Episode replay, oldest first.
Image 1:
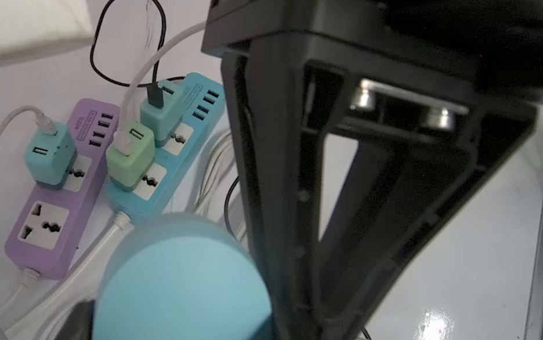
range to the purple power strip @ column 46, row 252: 0.298m
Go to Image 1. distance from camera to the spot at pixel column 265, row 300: 0.089m
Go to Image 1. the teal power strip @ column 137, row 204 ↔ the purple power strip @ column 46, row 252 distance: 0.081m
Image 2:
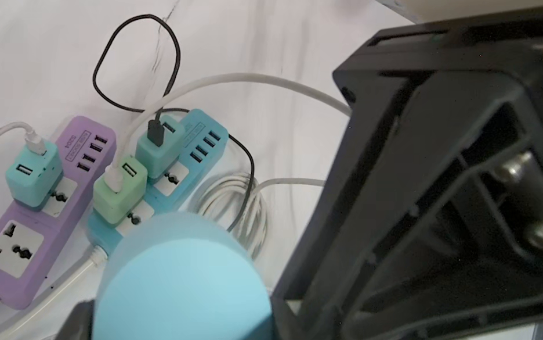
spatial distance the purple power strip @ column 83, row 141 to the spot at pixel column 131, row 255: 0.299m
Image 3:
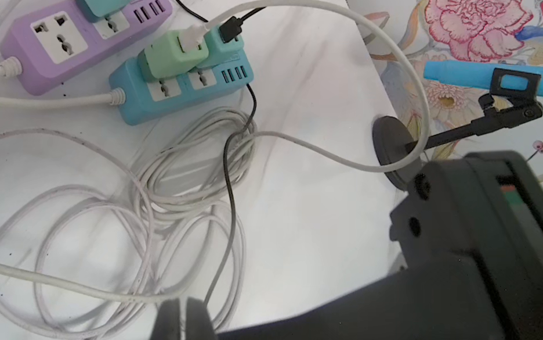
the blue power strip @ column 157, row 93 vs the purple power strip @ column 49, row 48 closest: The purple power strip
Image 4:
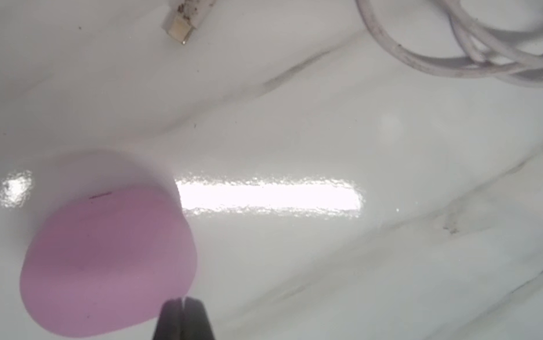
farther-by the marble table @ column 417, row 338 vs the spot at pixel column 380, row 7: 0.065m
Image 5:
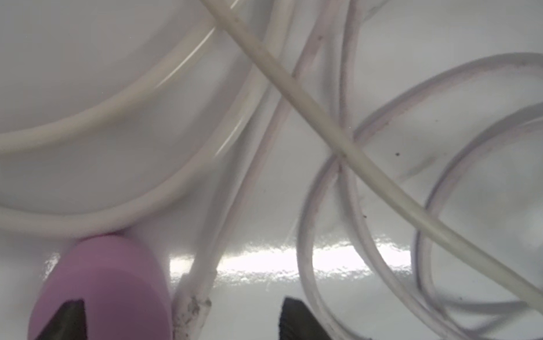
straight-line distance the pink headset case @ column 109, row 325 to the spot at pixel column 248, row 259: 0.051m
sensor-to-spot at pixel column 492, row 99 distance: 0.145m
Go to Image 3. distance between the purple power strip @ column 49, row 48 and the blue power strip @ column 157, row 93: 0.095m
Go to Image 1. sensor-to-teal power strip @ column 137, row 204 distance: 0.333m
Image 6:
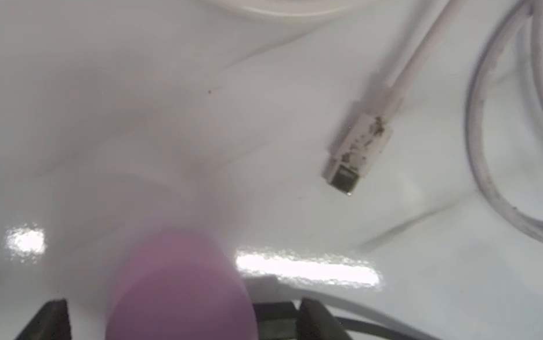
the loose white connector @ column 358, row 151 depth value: 0.131m
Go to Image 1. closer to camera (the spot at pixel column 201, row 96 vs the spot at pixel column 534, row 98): The spot at pixel column 534, row 98
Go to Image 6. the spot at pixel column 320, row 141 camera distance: 0.127m
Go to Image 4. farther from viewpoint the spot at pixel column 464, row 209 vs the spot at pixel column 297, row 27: The spot at pixel column 464, row 209
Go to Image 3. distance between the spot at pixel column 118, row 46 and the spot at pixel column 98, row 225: 0.140m
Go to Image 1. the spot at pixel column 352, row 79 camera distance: 0.082m
